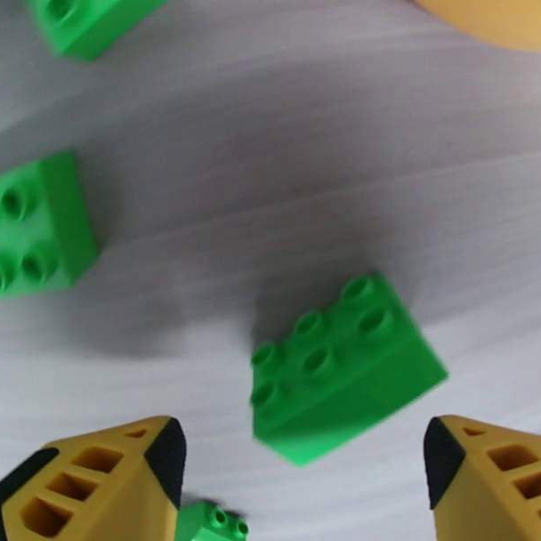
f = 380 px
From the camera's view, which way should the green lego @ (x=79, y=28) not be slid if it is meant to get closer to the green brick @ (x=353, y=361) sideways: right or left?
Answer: Left
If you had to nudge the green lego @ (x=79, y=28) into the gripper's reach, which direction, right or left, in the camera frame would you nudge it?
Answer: Right
